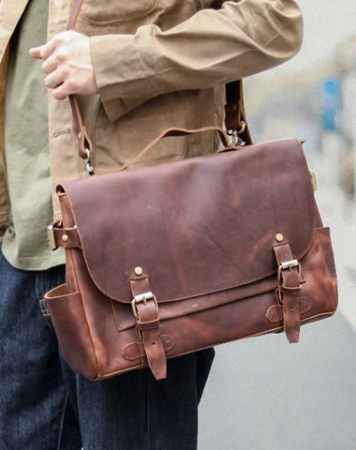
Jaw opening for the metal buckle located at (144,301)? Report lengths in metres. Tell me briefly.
Maybe 0.04 m.

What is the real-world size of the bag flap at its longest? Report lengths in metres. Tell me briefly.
About 0.33 m, I think.

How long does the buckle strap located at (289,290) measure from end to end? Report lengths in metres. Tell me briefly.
Best guess, 0.14 m.

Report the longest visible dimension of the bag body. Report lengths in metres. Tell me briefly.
0.39 m.

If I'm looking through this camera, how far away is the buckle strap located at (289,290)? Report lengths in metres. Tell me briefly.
Somewhere near 1.62 m.

